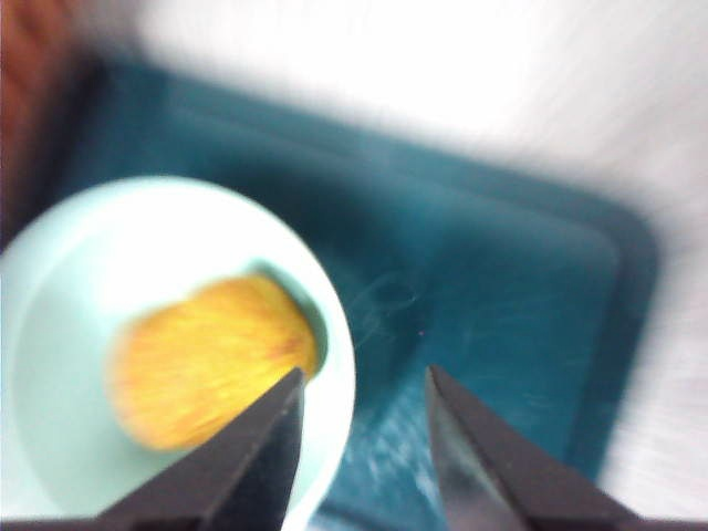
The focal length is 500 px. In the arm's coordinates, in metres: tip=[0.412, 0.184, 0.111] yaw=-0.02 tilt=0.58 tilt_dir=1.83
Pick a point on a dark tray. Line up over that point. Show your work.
Dark tray: pixel (498, 276)
Spot straight below the gripper: (396, 374)
Offset right in the image ≈ 0.040 m
Offset up in the image ≈ 0.039 m
Image right, in the arm's axes = (cos(yaw), sin(yaw)) = (cos(-0.02), sin(-0.02)) = (1.000, -0.020)
Image up, in the arm's axes = (-sin(yaw), cos(yaw)) = (0.020, 1.000)
Move = offset right · image right + offset up · image up = 0.040 · (1.000, -0.020) + 0.039 · (0.020, 1.000) = (0.041, 0.038) m
New position = tip + move = (0.412, 0.184) + (0.041, 0.038) = (0.453, 0.222) m
Length of the move = √(0.041² + 0.038²) = 0.056 m
Lined up to begin with (within 0.02 m)? 0.056 ≥ 0.02, so no
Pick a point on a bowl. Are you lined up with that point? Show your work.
Bowl: pixel (128, 246)
Spot straight below the gripper: (396, 374)
Offset right in the image ≈ -0.094 m
Offset up in the image ≈ 0.045 m
Image right, in the arm's axes = (cos(yaw), sin(yaw)) = (cos(-0.02), sin(-0.02)) = (1.000, -0.020)
Image up, in the arm's axes = (-sin(yaw), cos(yaw)) = (0.020, 1.000)
Move = offset right · image right + offset up · image up = -0.094 · (1.000, -0.020) + 0.045 · (0.020, 1.000) = (-0.093, 0.047) m
New position = tip + move = (0.412, 0.184) + (-0.093, 0.047) = (0.319, 0.231) m
Length of the move = √((-0.093)² + 0.047²) = 0.104 m
Lined up (within 0.02 m)? 0.104 ≥ 0.02, so no
